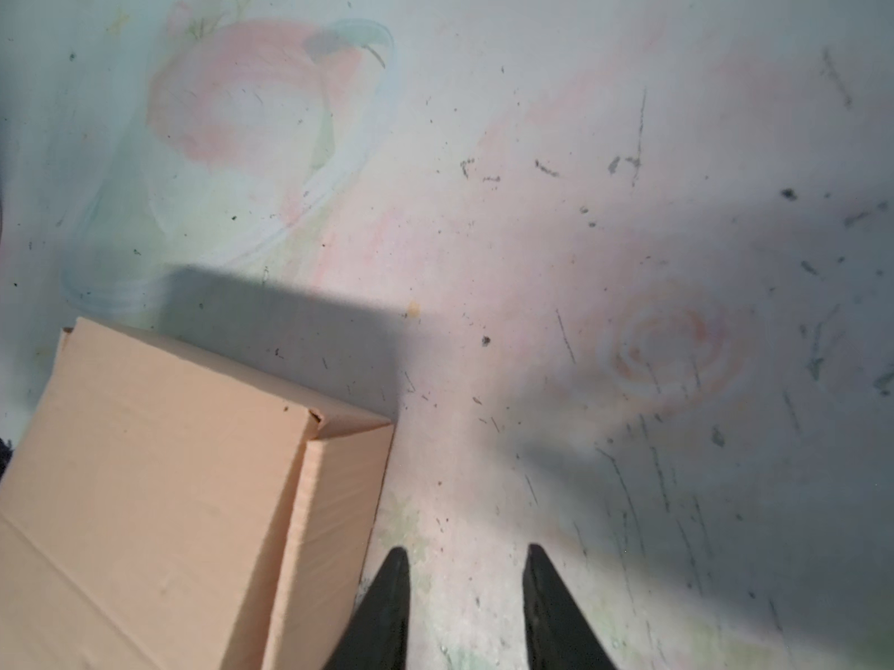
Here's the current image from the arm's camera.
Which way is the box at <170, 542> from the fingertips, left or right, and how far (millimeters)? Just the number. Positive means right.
-90

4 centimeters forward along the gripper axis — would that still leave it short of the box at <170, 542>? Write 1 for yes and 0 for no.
0

